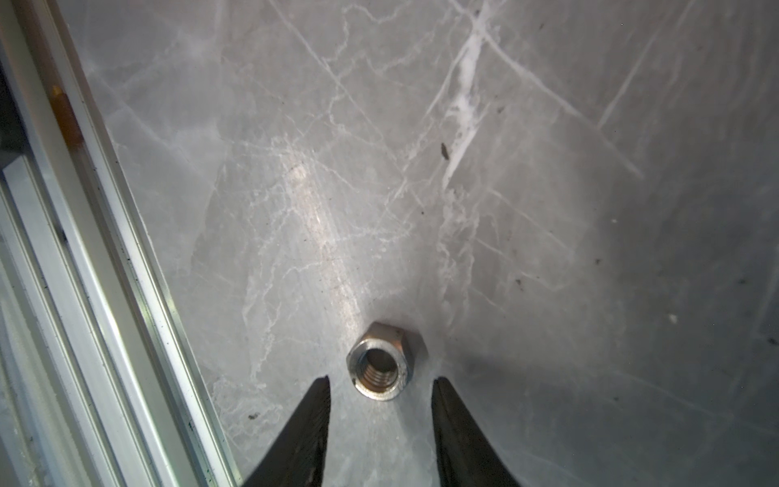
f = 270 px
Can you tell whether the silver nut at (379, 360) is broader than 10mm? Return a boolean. True
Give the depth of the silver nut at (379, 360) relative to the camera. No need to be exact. The silver nut at (379, 360) lies at roughly 5in from the camera.
